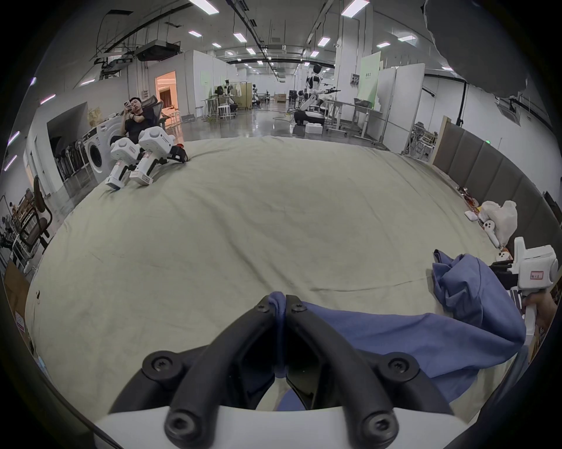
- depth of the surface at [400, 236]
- 29.8 cm
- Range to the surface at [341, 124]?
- 395.6 cm
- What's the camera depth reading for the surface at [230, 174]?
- 45.3 cm
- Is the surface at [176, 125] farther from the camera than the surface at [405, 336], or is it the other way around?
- the surface at [176, 125]
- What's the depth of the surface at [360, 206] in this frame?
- 36.6 cm
